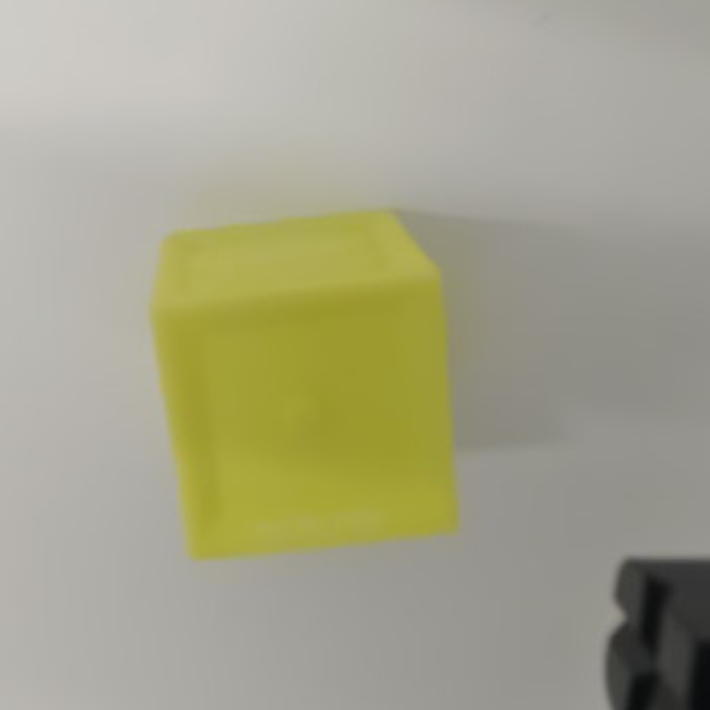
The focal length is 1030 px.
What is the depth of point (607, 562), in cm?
26.2
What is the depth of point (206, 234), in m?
0.234
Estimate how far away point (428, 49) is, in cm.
22.7
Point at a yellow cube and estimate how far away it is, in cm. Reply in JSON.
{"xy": [298, 326], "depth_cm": 19.4}
